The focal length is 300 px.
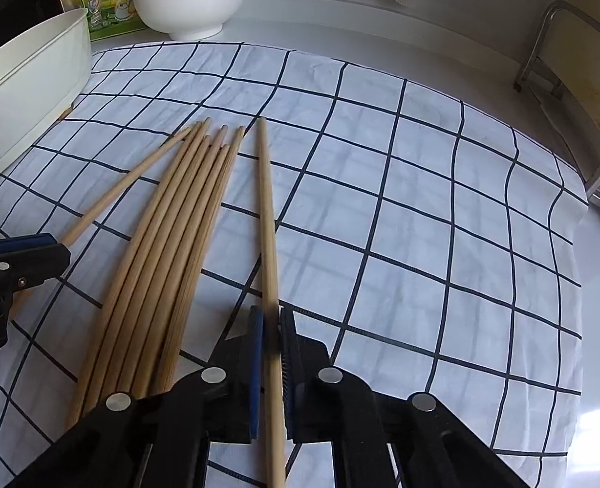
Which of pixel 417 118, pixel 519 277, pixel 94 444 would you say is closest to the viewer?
pixel 94 444

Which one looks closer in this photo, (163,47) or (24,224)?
(24,224)

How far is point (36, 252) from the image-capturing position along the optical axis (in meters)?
0.09

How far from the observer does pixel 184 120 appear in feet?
0.60

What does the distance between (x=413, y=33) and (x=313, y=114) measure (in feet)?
0.78

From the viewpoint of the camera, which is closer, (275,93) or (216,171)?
(216,171)

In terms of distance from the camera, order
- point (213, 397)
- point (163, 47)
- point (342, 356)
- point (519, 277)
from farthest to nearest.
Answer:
point (163, 47) > point (519, 277) > point (342, 356) > point (213, 397)

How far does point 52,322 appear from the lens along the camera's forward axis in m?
0.11

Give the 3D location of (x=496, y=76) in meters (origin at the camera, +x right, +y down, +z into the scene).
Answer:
(0.269, -0.221, 0.293)

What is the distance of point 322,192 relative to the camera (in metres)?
0.16

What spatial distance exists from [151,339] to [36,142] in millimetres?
213

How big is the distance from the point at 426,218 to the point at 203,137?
13.9 centimetres

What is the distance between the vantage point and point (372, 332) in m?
0.12

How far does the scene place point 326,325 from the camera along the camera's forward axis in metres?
0.12

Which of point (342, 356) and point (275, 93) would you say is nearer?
point (342, 356)

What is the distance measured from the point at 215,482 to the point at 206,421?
0.06m

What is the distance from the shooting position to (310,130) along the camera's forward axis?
0.18 m

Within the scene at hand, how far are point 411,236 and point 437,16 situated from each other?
0.32m

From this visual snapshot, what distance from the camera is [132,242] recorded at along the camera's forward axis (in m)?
0.13

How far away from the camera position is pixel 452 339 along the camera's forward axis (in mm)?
121

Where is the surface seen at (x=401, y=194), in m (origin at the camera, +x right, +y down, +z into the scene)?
(0.058, -0.028, 0.162)

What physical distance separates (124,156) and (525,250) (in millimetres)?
260

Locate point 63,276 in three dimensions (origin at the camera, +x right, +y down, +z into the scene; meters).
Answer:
(-0.121, 0.017, 0.119)
